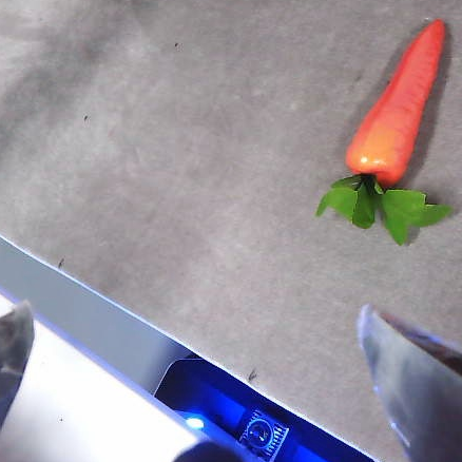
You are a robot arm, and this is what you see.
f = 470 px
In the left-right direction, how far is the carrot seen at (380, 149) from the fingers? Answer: Around 12.6 centimeters to the right.
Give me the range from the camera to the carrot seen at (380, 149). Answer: Approximately 33.2 centimeters.
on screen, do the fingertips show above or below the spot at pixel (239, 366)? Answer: In the image, the fingertips are above the spot at pixel (239, 366).
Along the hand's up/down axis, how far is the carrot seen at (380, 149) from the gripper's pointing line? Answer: Jog 0.3 centimeters up.
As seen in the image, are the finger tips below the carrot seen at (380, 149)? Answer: Yes.
